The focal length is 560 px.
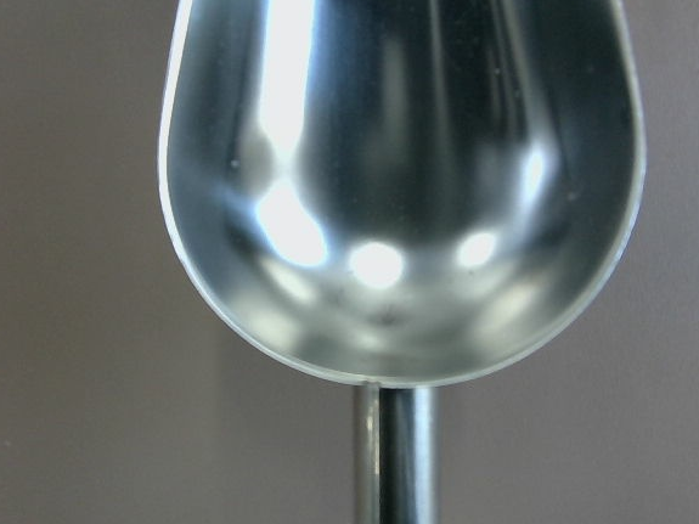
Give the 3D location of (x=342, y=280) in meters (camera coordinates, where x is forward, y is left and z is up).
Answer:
(0.146, 0.002, -0.005)

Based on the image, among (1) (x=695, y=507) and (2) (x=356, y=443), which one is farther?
(1) (x=695, y=507)

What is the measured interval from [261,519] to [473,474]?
8.4cm

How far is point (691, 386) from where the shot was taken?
0.676 ft

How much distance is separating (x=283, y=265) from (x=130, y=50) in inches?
4.82

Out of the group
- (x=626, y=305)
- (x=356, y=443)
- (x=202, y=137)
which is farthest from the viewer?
(x=626, y=305)

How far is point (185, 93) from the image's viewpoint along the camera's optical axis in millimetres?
135

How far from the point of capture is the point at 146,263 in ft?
0.700

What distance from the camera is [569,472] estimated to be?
0.690 feet

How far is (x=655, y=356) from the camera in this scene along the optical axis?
0.675 feet

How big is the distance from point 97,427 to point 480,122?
7.20 inches

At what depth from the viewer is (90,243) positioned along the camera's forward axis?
0.703ft

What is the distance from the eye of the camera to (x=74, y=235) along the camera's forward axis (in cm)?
21.4

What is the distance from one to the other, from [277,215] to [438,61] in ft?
0.179

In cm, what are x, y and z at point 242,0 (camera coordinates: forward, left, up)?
(13.4, 2.6, 6.2)

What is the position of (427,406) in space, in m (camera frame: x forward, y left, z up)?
(0.109, -0.015, -0.028)

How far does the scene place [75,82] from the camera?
0.689ft

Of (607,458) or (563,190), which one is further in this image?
(607,458)

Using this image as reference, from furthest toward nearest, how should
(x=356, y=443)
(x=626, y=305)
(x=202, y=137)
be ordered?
(x=626, y=305), (x=202, y=137), (x=356, y=443)

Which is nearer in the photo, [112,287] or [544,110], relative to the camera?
[544,110]

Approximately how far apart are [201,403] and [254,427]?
2.3cm

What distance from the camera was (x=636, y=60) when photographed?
0.199m

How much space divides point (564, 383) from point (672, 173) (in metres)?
0.084
